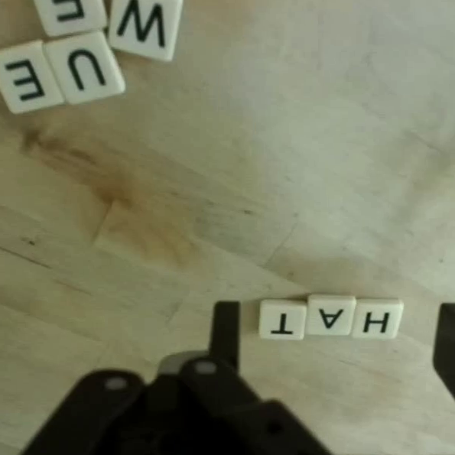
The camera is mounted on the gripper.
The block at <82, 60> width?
around 19 millimeters
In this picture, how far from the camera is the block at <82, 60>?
around 165 millimeters
